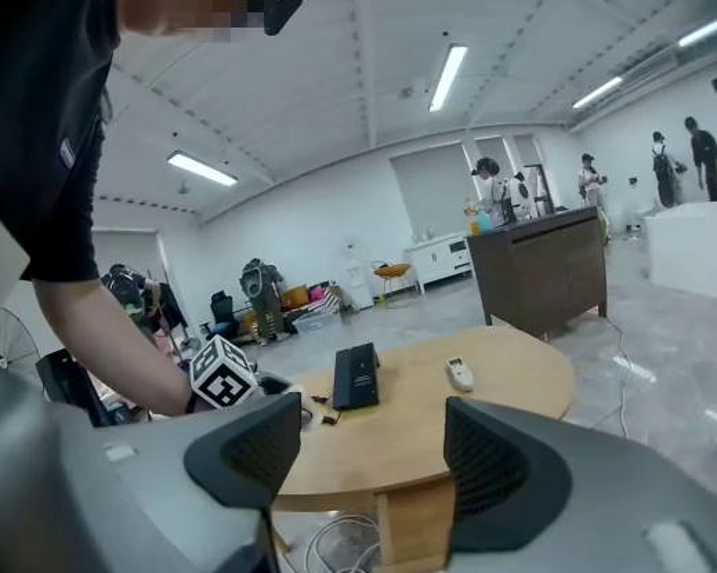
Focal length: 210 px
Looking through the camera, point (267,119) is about 2.09 m away.
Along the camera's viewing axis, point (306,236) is 3.70 m out.
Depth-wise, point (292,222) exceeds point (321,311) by 0.58 m.
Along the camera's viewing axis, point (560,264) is 0.84 m out.
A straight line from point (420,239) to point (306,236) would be 2.06 m long.
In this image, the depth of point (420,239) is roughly 3.59 m.
